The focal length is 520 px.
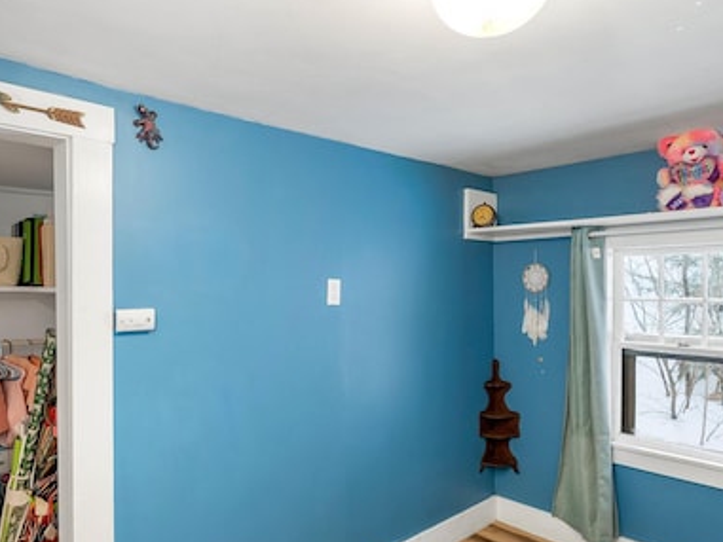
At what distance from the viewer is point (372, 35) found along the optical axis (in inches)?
57.4

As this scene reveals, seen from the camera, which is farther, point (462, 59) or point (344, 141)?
point (344, 141)

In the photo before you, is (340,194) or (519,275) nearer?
(340,194)

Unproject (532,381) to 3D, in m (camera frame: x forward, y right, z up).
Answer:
(3.23, 1.06, -0.69)

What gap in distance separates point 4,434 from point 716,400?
3648 millimetres

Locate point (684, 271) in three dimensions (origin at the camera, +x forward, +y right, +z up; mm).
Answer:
(2710, 1680, -4)

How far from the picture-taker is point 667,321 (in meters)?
2.77

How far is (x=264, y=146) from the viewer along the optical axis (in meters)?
2.26

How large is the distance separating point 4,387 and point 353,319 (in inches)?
72.7

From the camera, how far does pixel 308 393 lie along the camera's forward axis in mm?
2434

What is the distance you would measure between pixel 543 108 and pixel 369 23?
3.32ft

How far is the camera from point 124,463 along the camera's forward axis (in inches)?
73.7

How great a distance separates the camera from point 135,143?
1.89 metres

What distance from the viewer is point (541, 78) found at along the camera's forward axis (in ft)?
5.86

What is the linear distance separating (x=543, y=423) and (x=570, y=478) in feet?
1.10

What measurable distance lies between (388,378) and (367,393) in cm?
16

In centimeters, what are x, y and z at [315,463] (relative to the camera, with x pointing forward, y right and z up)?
(247, -22, -91)

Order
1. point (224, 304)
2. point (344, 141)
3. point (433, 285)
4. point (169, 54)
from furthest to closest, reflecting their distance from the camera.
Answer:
point (433, 285) > point (344, 141) > point (224, 304) > point (169, 54)

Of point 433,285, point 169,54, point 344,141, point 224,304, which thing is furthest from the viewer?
point 433,285

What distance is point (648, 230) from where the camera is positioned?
2725 millimetres

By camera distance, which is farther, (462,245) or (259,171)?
(462,245)

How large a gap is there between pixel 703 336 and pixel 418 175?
1682 millimetres

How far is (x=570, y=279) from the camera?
118 inches
